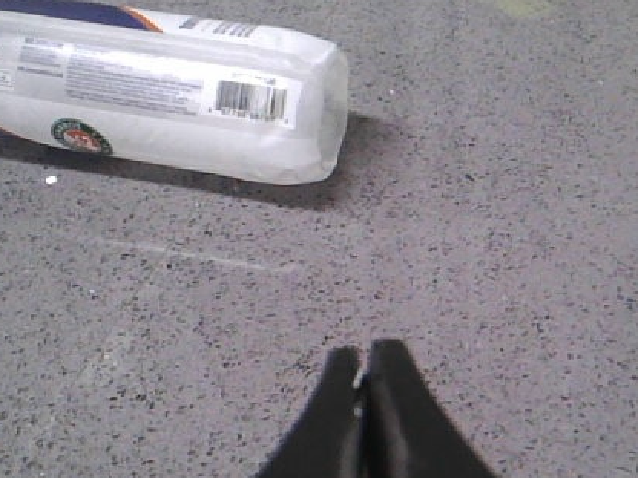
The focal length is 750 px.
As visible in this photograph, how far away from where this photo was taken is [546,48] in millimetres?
446

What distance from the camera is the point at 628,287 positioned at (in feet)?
1.069

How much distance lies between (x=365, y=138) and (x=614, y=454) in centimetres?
19.9

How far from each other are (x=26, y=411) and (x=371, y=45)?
0.280 meters

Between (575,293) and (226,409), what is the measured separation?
0.511 ft

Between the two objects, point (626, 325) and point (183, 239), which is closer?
point (626, 325)

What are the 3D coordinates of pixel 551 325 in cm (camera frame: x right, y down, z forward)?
(9.8, 3.6, 31.6)

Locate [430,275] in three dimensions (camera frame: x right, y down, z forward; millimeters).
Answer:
(50, 16, 338)

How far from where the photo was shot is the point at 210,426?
11.67 inches

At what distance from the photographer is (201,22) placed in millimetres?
354

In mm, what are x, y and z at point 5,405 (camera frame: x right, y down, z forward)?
(-121, 64, 309)

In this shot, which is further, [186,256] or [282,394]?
[186,256]

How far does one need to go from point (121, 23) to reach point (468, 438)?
238 mm

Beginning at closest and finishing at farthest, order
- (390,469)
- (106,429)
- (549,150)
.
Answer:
(390,469), (106,429), (549,150)

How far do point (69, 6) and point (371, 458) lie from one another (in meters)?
0.325

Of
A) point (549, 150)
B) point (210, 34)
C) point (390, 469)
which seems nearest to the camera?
point (390, 469)

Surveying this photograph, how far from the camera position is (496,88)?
42.4 centimetres

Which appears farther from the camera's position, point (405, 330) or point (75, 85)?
point (75, 85)

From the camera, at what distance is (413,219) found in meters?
0.360

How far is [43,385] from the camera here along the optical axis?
0.313m

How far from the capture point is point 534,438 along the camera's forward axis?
28.4cm

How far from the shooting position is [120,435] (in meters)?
0.296

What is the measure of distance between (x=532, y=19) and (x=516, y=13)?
0.012 m
